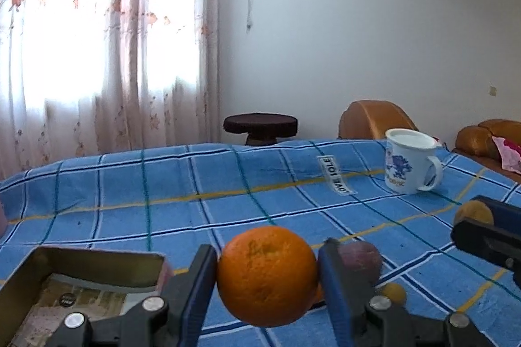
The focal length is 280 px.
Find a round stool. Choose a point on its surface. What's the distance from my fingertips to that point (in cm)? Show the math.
Where the fingertips would meet: at (266, 253), depth ≈ 13.1 cm
Round stool: at (260, 126), depth ≈ 208.2 cm
Forward = object depth − fingertip depth = 208.2 − 13.1 = 195.1 cm
Right of the fingertips ≈ -4.8 cm
Down from the fingertips ≈ -45.9 cm
Total distance = √(forward² + right² + down²) = √(195.1² + (-4.8)² + (-45.9)²) = 200.5 cm
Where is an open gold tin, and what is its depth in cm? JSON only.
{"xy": [50, 256], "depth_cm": 20.0}
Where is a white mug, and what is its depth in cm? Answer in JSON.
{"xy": [410, 166], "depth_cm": 42.0}
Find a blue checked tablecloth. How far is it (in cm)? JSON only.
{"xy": [167, 189], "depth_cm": 39.9}
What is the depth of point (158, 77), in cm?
162.6
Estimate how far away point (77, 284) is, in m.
0.209
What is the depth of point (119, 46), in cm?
113.3
